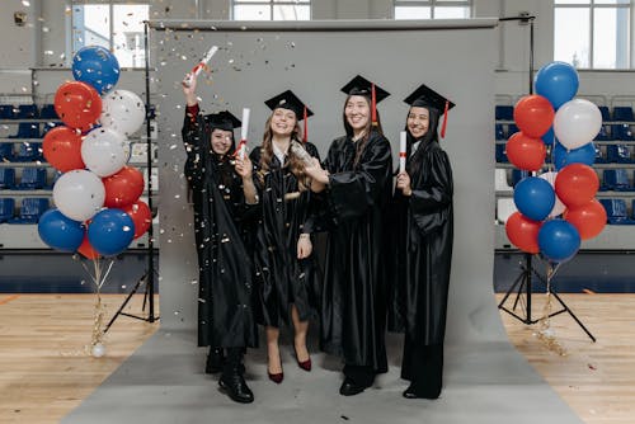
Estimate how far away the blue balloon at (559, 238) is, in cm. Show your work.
Endpoints: (559, 218), (559, 262)
Physical span: about 27.1 cm
Span in pixels = 262 - 218 = 44 px
Focal length: about 630 px
Depth = focal length * physical span / span in pixels = 630 * 27.1 / 44 = 388.0 cm
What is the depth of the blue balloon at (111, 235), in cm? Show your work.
Endpoints: (110, 208), (110, 256)
Physical span: about 29.1 cm
Span in pixels = 256 - 208 = 48 px
Depth = focal length * physical span / span in pixels = 630 * 29.1 / 48 = 381.9 cm
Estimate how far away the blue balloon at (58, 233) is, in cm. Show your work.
Endpoints: (38, 219), (81, 243)
Physical span: about 29.7 cm
Span in pixels = sqrt((81 - 38)^2 + (243 - 219)^2) = 49 px
Depth = focal length * physical span / span in pixels = 630 * 29.7 / 49 = 381.9 cm
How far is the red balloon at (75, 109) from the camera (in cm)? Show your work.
Endpoints: (77, 81), (77, 130)
Physical span: about 29.1 cm
Span in pixels = 130 - 81 = 49 px
Depth = focal length * physical span / span in pixels = 630 * 29.1 / 49 = 374.1 cm
